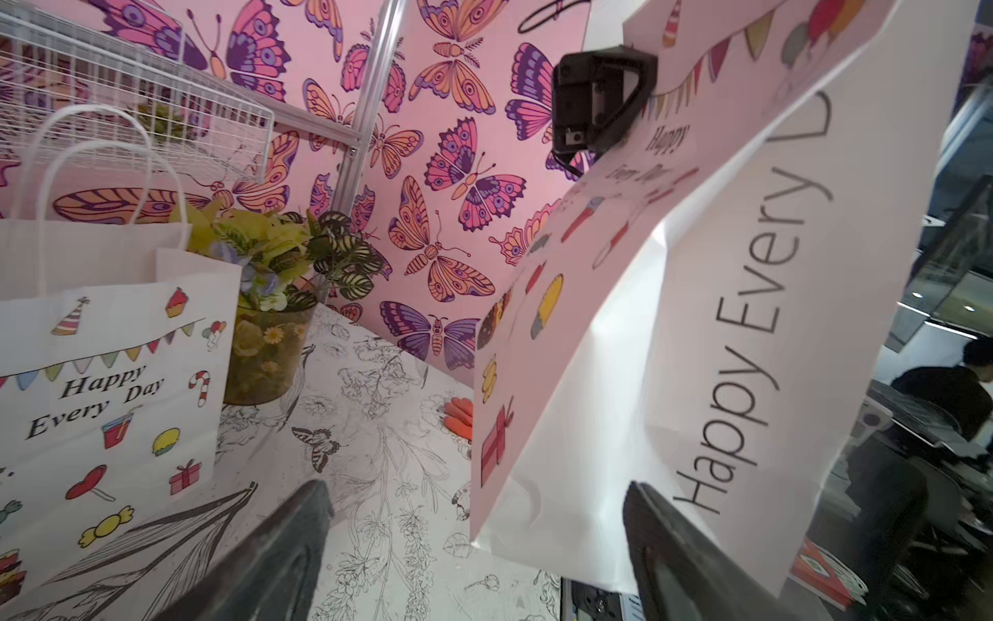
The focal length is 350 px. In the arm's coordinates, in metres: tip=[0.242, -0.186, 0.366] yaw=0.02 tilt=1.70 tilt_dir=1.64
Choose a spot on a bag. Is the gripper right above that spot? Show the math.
Bag: pixel (746, 343)
Going straight down, the gripper lands: below the image
Offset right in the image: about 0.083 m
Offset up in the image: about 0.041 m
Image right, in the arm's axes = (cos(yaw), sin(yaw)) = (cos(0.02), sin(0.02)) = (1.000, 0.020)
Image up, in the arm's axes = (-sin(yaw), cos(yaw)) = (-0.020, 1.000)
Move = offset right * image right + offset up * image up = 0.083 * (1.000, 0.020) + 0.041 * (-0.020, 1.000) = (0.082, 0.043) m
Goal = tip + move = (0.242, -0.186) + (0.082, 0.043) = (0.324, -0.143) m
Distance to move = sqrt(0.082^2 + 0.043^2) = 0.093 m
Lined up (within 0.02 m)? 0.093 >= 0.02, so no
